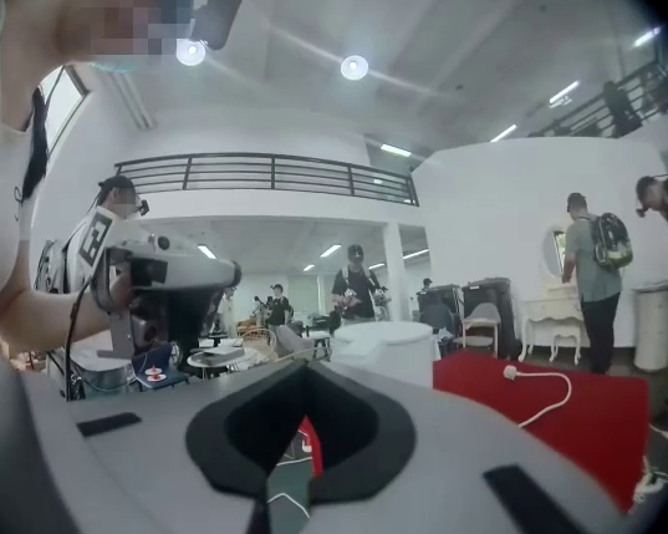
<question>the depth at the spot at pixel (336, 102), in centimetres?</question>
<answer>315</answer>
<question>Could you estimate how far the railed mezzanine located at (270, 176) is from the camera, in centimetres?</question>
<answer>280</answer>
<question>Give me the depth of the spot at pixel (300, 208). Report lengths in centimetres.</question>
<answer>278</answer>
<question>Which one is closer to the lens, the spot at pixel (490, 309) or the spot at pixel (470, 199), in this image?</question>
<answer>spot at pixel (490, 309)</answer>
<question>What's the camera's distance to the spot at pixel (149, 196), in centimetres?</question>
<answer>201</answer>
